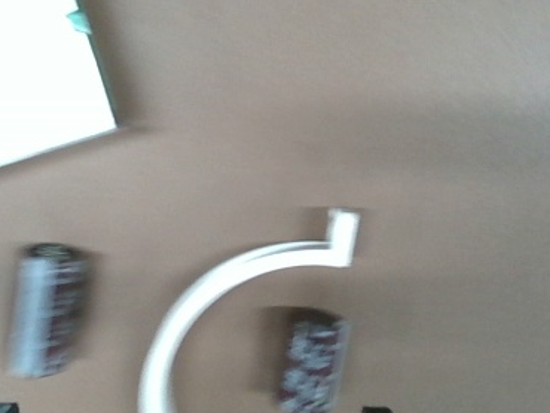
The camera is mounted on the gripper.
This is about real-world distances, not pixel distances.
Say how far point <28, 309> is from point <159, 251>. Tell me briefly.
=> That's roughly 0.069 m.
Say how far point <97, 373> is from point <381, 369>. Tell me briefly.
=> That's roughly 0.153 m.
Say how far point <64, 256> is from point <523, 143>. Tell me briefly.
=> That's roughly 0.229 m.
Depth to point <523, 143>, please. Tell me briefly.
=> Approximately 0.290 m.
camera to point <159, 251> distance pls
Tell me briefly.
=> About 0.292 m.
